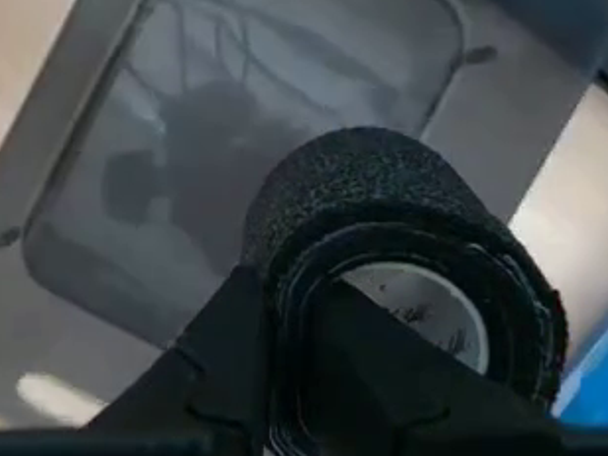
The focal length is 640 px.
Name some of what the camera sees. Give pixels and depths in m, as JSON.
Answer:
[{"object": "dark roll", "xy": [396, 280], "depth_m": 0.099}, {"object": "grey bin", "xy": [250, 150], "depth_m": 0.248}]

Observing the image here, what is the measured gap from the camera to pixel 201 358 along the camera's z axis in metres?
0.07

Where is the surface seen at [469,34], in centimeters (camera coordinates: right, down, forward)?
(6.3, -7.5, 25.2)

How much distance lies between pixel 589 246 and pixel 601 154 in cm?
3.7

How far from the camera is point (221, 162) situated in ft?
0.81

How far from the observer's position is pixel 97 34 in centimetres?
23.2

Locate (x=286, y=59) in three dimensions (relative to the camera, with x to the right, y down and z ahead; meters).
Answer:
(-0.007, -0.065, 0.244)

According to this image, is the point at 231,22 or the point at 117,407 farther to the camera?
the point at 231,22

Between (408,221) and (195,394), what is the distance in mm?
45

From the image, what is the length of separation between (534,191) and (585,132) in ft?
0.10

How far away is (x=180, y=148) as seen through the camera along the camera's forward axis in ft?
0.80

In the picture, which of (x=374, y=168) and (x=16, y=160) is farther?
(x=16, y=160)

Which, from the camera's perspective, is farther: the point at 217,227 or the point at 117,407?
the point at 217,227

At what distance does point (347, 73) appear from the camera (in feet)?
0.81

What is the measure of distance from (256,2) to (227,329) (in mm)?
187

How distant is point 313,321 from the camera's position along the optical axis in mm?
92

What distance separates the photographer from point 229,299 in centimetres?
9.0

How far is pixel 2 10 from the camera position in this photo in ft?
0.74
